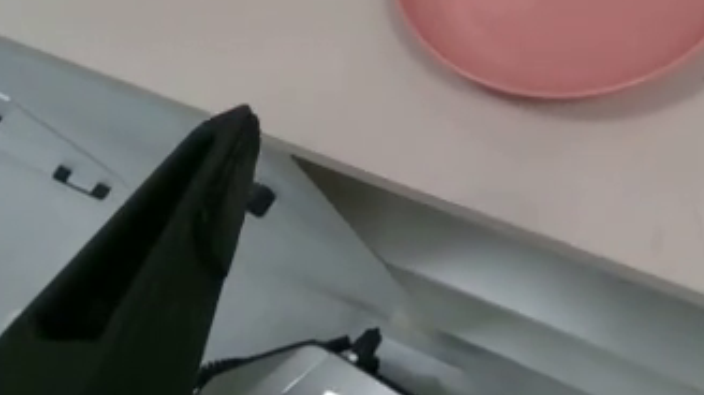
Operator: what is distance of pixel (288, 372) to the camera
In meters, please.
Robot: around 0.897 m
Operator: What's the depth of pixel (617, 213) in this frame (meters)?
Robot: around 0.271 m
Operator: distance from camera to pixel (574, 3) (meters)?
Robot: around 0.322 m
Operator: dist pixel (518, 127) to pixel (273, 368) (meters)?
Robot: around 0.672 m
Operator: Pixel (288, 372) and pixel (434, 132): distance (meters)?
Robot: around 0.641 m
